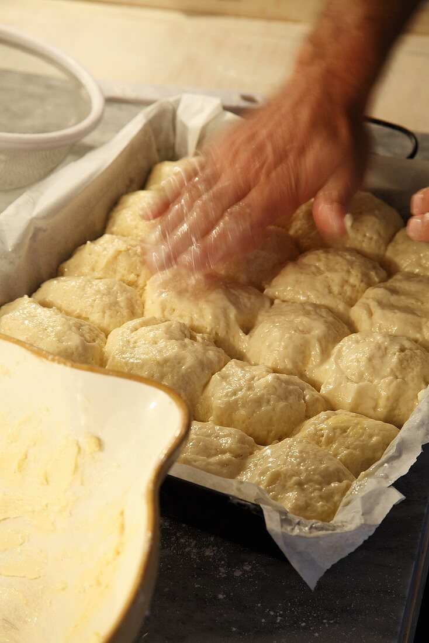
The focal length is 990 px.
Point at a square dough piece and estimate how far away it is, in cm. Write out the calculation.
Pixel: (257, 402)
Opposite edges: (200, 397), (325, 408)
Size in pixels = sqrt((325 - 200)^2 + (408 - 397)^2) = 125 px
Actual size ≈ 8.0 cm
Distance = focal length * actual size / size in pixels = 990 * 8.0 / 125 = 63.4 cm
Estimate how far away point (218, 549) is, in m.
0.591
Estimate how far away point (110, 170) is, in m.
0.805
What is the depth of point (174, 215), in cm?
71.6
